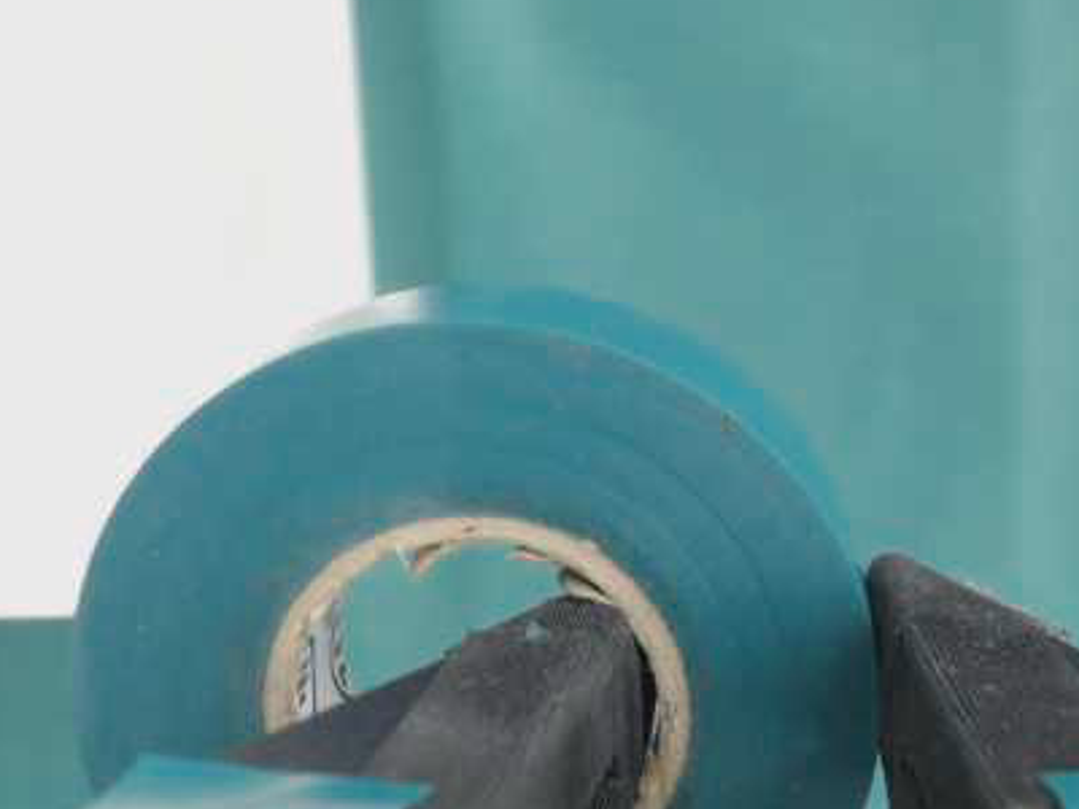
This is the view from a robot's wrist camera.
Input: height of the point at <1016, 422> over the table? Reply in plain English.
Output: The point at <1016, 422> is 0.0 centimetres above the table.
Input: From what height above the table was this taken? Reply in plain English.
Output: The lens's height over the table is 39.0 centimetres.
